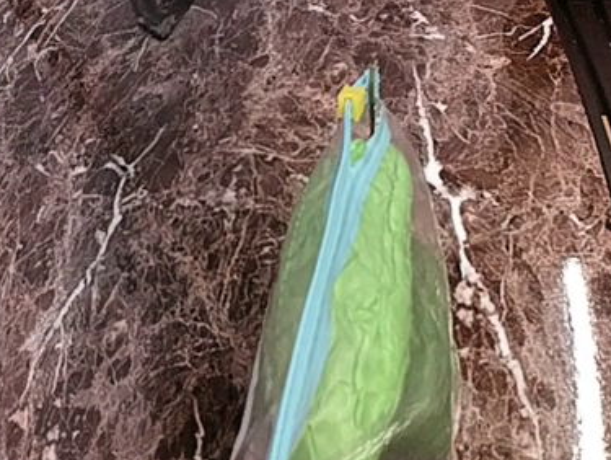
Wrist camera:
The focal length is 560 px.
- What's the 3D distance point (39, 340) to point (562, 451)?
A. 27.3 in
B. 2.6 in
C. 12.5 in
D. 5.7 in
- C
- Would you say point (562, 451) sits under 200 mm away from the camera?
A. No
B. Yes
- A
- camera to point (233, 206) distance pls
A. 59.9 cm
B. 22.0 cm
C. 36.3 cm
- C
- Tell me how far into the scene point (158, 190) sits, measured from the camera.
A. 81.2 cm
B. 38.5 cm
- B
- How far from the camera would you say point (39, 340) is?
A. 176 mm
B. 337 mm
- B
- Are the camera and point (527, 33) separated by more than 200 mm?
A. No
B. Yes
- B
